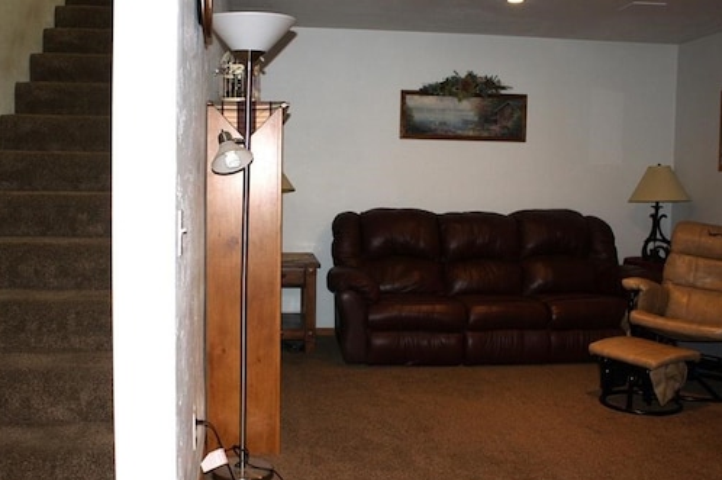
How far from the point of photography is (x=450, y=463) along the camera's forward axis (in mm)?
3329

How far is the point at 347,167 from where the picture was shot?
5962mm

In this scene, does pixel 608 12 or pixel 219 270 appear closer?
pixel 219 270

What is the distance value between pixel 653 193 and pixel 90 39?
4.18 m

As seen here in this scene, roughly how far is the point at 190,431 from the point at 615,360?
256 centimetres

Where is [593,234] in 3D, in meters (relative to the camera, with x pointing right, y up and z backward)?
(1.79, 0.05, -5.91)

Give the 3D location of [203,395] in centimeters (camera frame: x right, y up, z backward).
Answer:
(-67, -66, -317)

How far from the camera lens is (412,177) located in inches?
238

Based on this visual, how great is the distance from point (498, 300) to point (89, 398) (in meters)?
3.21

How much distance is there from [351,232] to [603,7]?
2285 mm

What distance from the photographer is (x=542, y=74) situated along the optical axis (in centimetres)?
617

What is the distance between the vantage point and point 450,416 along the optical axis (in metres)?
3.97

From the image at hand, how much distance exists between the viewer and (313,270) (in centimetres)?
521

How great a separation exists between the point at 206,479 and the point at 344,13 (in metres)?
3.44

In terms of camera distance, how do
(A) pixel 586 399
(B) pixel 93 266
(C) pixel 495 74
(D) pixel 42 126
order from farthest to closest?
(C) pixel 495 74 > (A) pixel 586 399 > (D) pixel 42 126 > (B) pixel 93 266

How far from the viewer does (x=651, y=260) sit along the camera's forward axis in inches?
231

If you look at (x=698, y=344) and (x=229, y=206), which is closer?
(x=229, y=206)

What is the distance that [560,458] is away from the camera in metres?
3.43

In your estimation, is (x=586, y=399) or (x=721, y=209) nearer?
(x=586, y=399)

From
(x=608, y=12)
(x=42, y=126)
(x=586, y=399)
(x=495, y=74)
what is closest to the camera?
(x=42, y=126)

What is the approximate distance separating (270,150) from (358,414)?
1.55 metres

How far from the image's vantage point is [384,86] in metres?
5.96

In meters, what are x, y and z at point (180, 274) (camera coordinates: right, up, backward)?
(-0.53, -0.10, -2.18)
